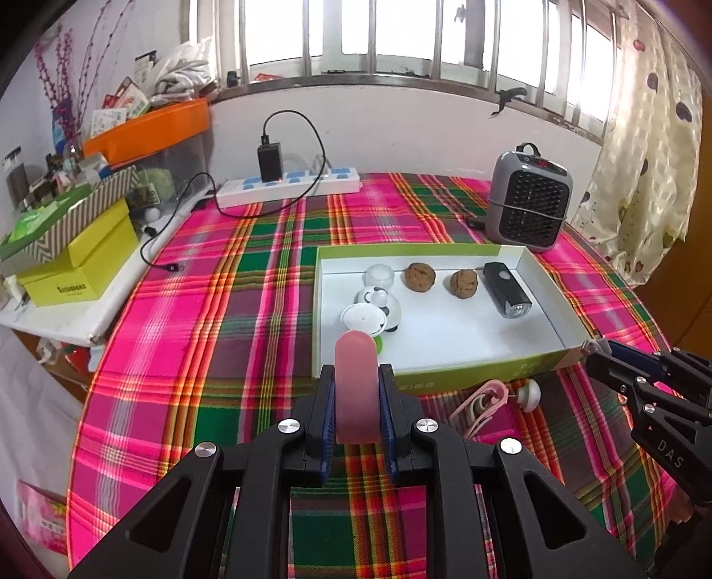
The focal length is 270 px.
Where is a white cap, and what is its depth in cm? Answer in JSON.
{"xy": [379, 276], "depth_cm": 25.3}
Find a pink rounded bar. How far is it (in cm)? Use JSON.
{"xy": [356, 391], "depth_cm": 10.3}
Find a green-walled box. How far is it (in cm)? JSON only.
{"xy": [466, 369], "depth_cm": 16.6}
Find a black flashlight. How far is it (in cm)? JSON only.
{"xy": [505, 290], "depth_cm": 24.0}
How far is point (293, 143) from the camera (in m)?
0.52
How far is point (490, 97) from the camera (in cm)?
43.1
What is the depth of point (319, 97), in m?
0.45
